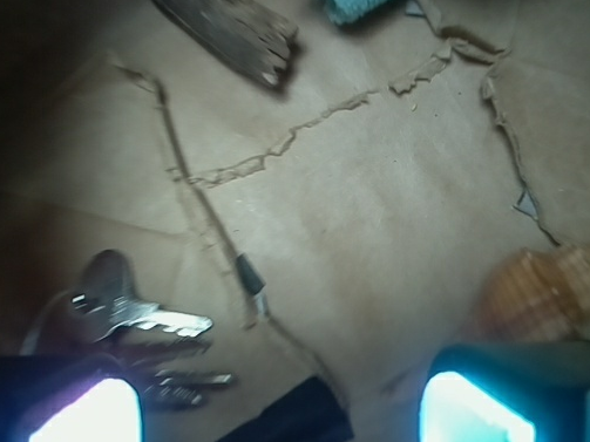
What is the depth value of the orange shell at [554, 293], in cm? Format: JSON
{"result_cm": 10.8}
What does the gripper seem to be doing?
Possibly reaching for something on the brown surface
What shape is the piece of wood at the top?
Long with a jagged end
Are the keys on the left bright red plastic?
No, they are silver metal
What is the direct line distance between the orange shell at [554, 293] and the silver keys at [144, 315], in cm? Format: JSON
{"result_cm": 13.1}
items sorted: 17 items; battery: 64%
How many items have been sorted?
17 items
